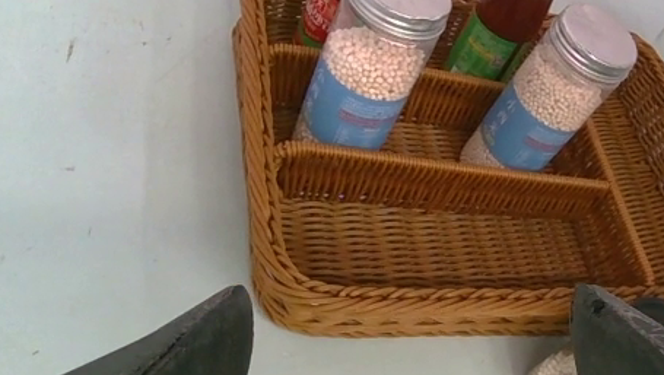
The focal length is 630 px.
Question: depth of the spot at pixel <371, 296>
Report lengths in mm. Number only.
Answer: 341

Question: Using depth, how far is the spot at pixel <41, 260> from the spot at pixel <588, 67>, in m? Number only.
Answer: 0.337

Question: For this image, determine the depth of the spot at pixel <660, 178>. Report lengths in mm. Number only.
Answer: 543

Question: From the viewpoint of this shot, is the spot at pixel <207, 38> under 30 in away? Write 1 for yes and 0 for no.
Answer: 1

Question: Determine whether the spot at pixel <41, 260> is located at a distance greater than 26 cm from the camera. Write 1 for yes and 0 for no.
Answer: 1

